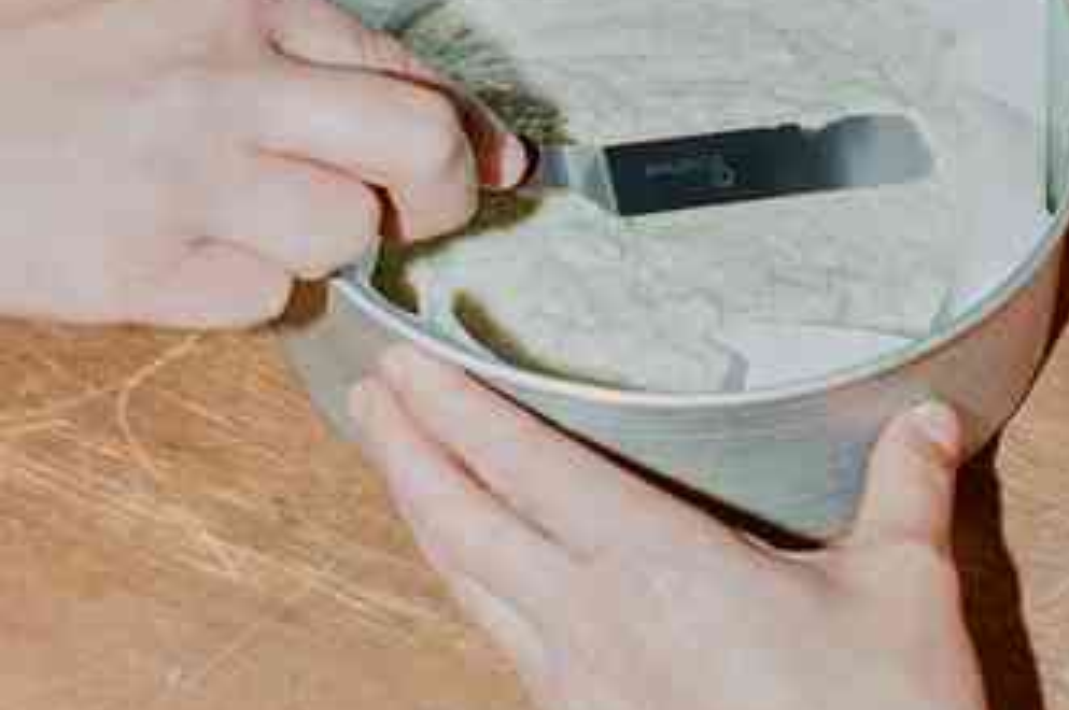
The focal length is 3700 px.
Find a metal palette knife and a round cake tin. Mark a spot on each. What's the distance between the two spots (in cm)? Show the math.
Metal palette knife: at (734, 166), depth ≈ 88.4 cm
Round cake tin: at (776, 421), depth ≈ 81.4 cm
Offset across the image ≈ 5.3 cm
Depth offset = 88.4 − 81.4 = 7.0 cm
Distance = √(offset across the image² + depth offset²) = √(5.3² + 7.0²) = 8.8 cm
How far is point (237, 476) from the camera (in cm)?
91.2
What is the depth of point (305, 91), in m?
0.828
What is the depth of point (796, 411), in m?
0.813
